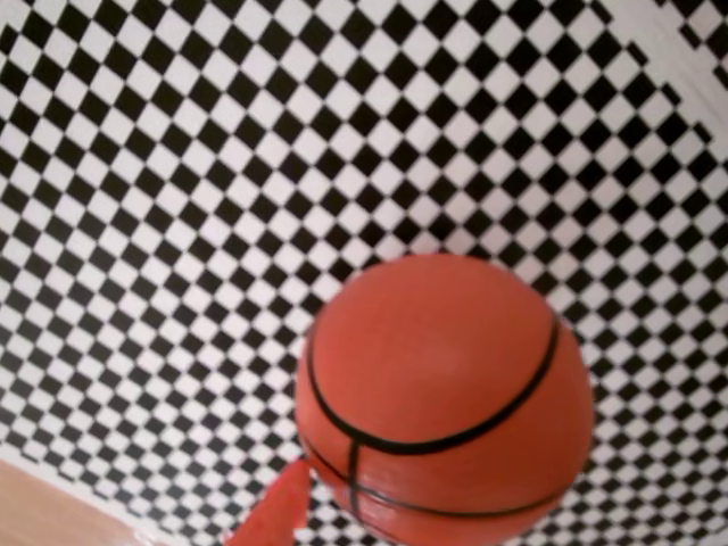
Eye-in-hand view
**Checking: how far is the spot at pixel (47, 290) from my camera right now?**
115 millimetres.

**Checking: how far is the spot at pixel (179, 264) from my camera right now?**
112 millimetres.

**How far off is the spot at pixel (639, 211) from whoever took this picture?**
106 millimetres.

